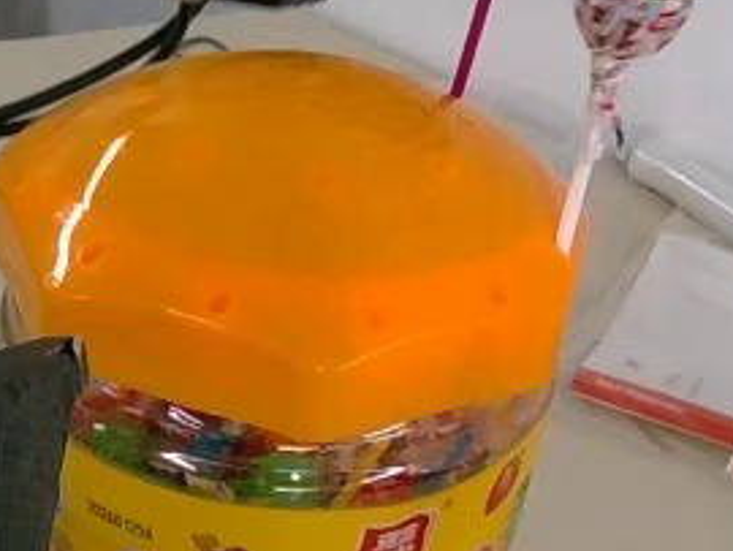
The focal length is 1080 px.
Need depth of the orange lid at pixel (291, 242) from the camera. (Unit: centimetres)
21.5 centimetres from the camera.
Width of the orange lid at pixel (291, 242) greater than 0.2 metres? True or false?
false
